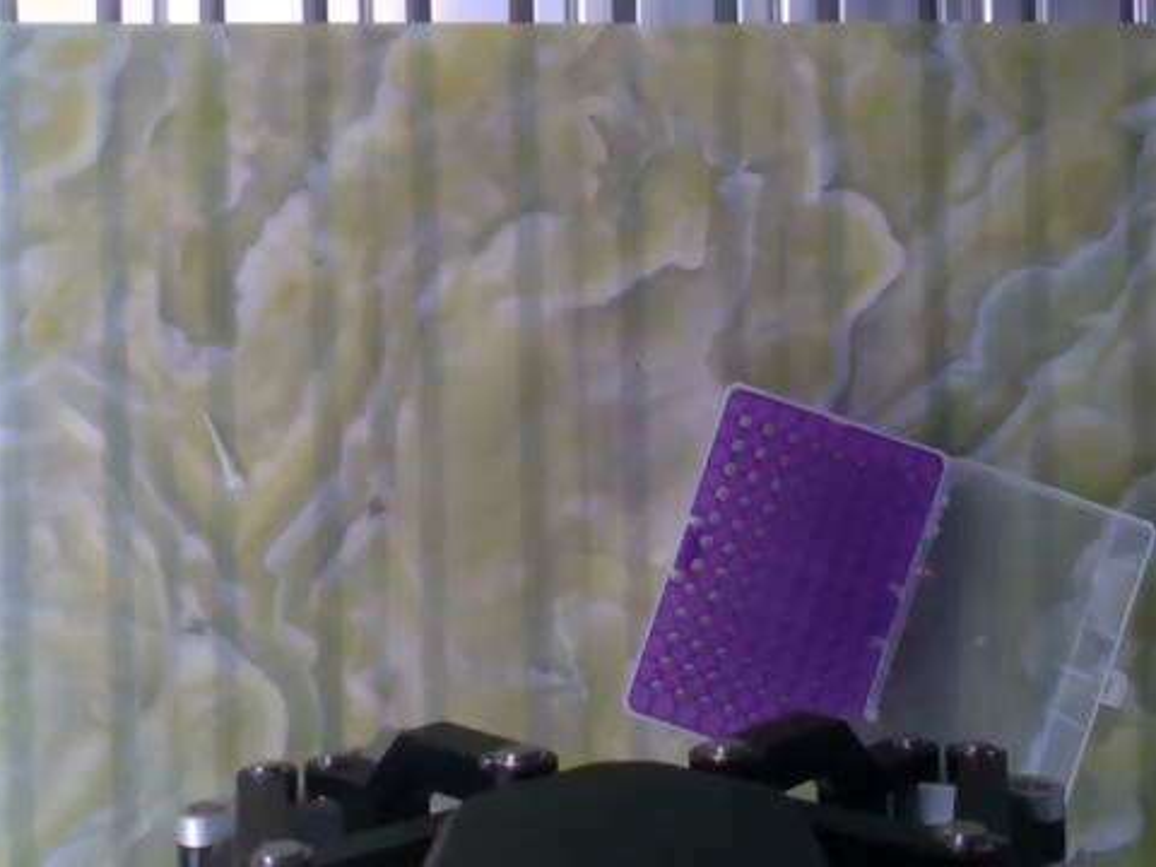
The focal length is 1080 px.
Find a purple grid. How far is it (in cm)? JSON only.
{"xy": [820, 492], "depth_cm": 38.2}
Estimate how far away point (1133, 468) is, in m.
0.428
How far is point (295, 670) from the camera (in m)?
0.422
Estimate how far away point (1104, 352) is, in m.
0.429
